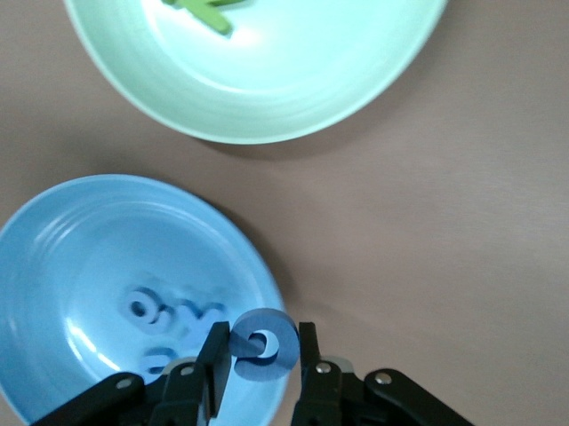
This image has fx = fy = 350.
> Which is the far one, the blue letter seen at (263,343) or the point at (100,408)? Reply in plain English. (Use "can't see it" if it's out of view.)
Looks like the blue letter seen at (263,343).
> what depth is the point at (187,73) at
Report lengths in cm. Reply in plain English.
20.4 cm, roughly.
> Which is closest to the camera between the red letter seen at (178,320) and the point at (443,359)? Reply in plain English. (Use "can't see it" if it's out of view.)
can't see it
